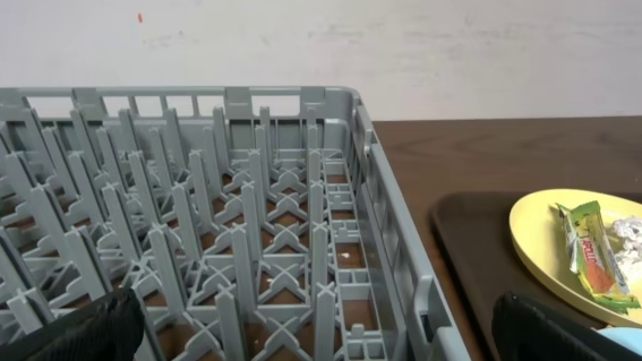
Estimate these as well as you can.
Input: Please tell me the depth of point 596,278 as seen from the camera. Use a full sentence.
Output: The depth of point 596,278 is 30.4 centimetres.
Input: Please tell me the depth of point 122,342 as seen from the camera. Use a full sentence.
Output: The depth of point 122,342 is 8.8 centimetres.
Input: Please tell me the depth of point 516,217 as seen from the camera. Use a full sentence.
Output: The depth of point 516,217 is 37.4 centimetres.
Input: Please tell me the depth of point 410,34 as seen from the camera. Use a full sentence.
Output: The depth of point 410,34 is 56.0 centimetres.
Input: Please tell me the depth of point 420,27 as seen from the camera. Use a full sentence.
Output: The depth of point 420,27 is 55.6 centimetres.
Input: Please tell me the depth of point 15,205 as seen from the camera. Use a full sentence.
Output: The depth of point 15,205 is 39.6 centimetres.
